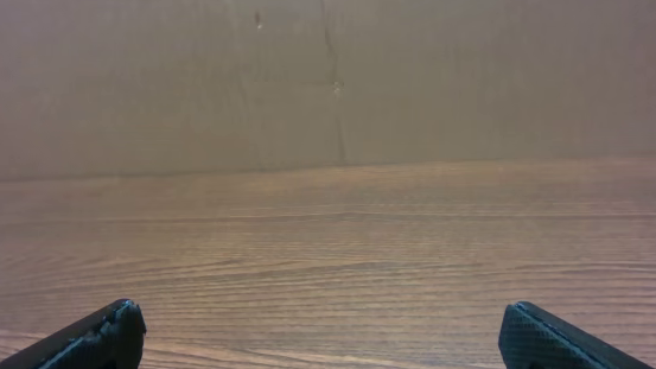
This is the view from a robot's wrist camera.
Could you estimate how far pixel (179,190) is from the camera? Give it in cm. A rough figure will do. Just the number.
65
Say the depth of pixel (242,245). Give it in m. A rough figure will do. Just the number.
0.47
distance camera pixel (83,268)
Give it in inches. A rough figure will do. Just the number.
18
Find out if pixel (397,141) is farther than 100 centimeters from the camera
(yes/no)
no
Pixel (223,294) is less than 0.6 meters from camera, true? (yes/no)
yes
